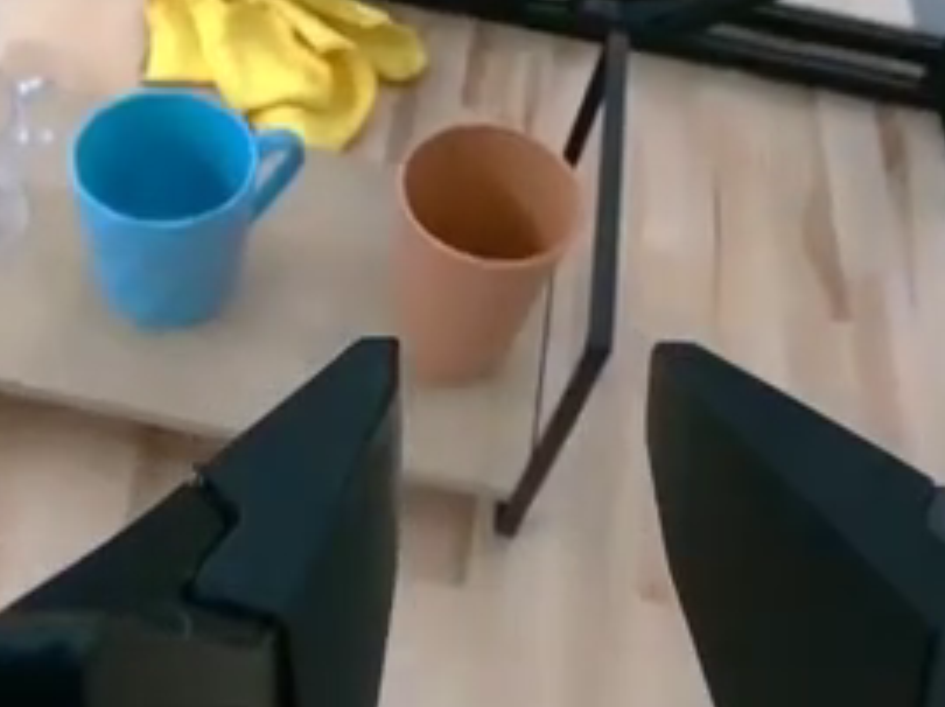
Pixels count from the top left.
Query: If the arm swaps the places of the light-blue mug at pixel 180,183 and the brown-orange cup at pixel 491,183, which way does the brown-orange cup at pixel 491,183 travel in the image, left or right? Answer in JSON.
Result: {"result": "left"}
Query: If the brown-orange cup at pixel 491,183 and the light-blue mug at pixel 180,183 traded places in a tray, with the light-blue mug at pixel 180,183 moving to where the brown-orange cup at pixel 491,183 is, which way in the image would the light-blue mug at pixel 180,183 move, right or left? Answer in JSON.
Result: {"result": "right"}
